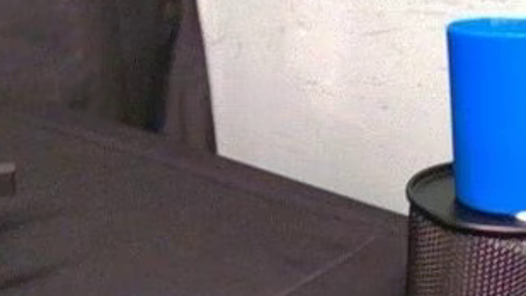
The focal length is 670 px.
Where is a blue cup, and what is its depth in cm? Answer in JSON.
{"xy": [514, 65], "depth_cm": 27.5}
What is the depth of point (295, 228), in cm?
52.3
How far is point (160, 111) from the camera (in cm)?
106.9
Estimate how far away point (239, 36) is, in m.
1.023
